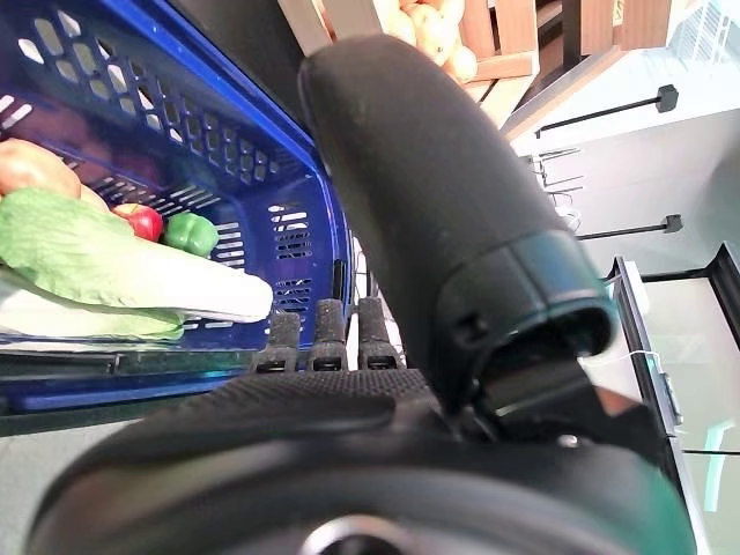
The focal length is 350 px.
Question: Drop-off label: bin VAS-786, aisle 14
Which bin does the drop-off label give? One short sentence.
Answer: The label gives bin VAS-786.

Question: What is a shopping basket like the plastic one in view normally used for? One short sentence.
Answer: It's used for carrying groceries while shopping.

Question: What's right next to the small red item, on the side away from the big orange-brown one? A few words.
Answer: a green bell pepper

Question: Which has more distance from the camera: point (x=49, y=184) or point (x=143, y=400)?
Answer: point (x=49, y=184)

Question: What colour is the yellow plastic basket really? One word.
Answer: Blue

